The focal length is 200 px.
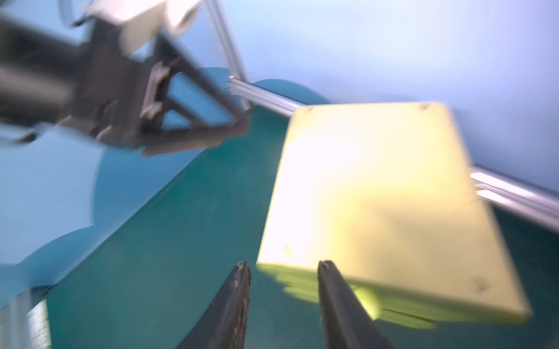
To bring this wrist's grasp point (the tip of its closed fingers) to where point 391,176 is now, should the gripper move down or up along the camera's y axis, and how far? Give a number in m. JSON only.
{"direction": "up", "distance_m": 0.045}

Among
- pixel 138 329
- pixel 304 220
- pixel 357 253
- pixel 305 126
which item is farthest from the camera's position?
pixel 138 329

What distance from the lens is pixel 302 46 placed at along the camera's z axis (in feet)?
1.350

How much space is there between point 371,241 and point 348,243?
0.019 meters

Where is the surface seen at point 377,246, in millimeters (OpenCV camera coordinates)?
(83, 59, 162)

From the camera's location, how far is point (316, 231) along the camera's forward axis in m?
0.179

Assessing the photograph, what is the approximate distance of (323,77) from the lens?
1.417 ft

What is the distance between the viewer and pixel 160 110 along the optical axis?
5.27 inches

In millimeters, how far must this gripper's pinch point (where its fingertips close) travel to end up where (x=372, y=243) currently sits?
102

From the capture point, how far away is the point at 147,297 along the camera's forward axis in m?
0.400

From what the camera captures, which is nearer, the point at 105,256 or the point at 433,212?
the point at 433,212

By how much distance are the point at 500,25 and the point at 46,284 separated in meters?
0.962

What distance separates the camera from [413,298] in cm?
14.7

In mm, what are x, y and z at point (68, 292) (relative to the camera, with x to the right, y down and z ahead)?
(-475, 258, 444)

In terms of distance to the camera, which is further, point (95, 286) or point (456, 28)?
point (95, 286)

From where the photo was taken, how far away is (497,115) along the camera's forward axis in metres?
0.279

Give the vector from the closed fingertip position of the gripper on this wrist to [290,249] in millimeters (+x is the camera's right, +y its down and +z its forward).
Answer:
(6, 15, 81)

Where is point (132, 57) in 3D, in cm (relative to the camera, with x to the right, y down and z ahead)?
(-9.2, -6.7, 12.4)

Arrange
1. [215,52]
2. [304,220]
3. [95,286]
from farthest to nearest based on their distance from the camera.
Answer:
1. [215,52]
2. [95,286]
3. [304,220]

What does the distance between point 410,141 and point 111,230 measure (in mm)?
688

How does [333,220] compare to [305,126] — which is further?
[305,126]

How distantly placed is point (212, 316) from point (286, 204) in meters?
0.140

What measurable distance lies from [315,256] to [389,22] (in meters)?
0.330

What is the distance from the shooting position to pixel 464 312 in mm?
147

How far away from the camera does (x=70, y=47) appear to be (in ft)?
0.375

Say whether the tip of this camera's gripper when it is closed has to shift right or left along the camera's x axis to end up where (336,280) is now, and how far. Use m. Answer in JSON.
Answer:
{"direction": "right", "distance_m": 0.019}

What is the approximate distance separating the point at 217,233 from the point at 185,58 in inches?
15.35
